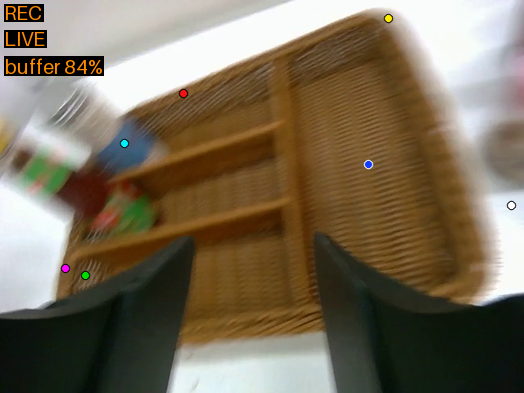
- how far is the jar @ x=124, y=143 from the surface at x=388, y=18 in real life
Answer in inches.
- 12.1 inches
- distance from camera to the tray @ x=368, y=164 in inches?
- 12.3 inches
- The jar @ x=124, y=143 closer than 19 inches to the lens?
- yes
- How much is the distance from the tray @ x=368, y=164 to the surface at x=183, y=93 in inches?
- 9.3 inches
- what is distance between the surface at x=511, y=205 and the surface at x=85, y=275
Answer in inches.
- 16.7 inches
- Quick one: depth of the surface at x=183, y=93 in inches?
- 15.5 inches
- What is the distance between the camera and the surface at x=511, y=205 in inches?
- 10.1 inches
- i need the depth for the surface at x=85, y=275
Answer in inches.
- 14.3 inches
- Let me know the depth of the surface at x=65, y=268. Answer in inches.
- 13.8 inches
